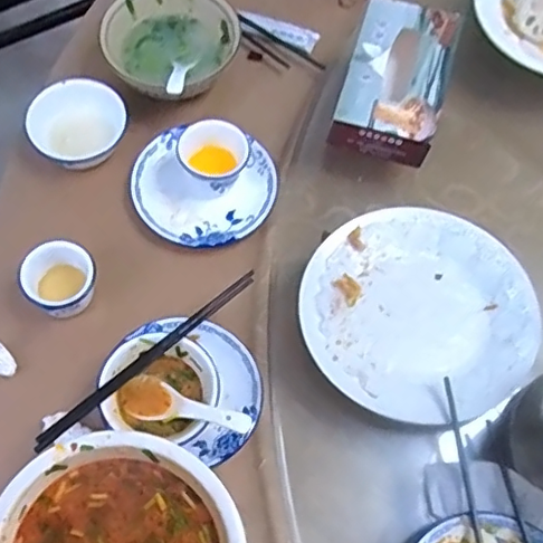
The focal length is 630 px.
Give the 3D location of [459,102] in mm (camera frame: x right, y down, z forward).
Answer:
(213, -189, 814)

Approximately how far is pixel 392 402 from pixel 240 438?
14.6 centimetres

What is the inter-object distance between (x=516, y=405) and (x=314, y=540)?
0.23m

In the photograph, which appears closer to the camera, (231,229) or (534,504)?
(534,504)

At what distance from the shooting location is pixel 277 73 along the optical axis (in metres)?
0.85

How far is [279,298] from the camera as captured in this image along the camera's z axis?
675mm

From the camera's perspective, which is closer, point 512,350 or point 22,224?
point 512,350

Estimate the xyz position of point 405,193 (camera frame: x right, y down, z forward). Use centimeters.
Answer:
(14.5, -8.1, 75.8)

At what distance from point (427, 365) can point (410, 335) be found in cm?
3.4

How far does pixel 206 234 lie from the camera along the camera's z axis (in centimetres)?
71.6

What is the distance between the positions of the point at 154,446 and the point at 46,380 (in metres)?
0.16

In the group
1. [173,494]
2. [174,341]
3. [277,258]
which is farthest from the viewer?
[277,258]

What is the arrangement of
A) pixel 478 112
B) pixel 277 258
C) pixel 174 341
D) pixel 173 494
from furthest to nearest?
pixel 478 112 → pixel 277 258 → pixel 174 341 → pixel 173 494

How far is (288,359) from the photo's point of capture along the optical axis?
65.5 cm

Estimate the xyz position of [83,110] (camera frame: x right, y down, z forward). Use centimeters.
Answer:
(-21.7, -18.0, 74.1)

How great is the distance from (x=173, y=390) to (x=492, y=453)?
0.30 meters

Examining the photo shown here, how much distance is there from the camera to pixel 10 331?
63.5 cm

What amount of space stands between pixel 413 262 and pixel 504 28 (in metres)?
0.32

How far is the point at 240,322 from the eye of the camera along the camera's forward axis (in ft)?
2.17

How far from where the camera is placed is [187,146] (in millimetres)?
721

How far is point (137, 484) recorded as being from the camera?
0.54m

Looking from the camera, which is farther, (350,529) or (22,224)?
(22,224)

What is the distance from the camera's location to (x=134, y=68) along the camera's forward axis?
31.49 inches
